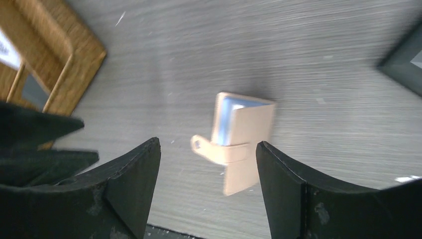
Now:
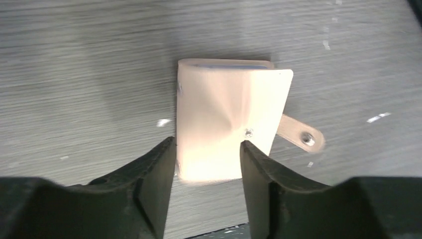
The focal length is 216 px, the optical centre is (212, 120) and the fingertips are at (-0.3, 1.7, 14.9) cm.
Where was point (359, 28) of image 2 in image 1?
[346, 91]
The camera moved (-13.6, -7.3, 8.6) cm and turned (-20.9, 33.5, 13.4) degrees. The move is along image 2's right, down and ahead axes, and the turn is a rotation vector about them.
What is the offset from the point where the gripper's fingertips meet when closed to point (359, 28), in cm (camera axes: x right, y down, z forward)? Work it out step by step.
Match in image 1: (346, 91)
Lens distortion: small
Corrected for the turn = (346, 91) rotated by (20.9, -33.5, -13.4) degrees = (194, -3)
Shift in x = 194 - 359 = -165 px
Pixels from centre = 194 - 212 = -18 px
Depth = (focal length * move right - pixels from centre * move ahead) / shift = (216 * (-13.6) - (-18) * 8.6) / (-165) = (-2937.6 - (-154.8)) / (-165) = -2782.8 / (-165) = 16.9 cm
Right of the camera: about 11.7 cm
Down from the camera: about -7.3 cm
Offset = (right, down, depth) - fingertips = (11.7, -7.3, 16.9) - (-0.3, 1.7, 14.9) = (12.0, -9.0, 2.0) cm
Between the fingers? no
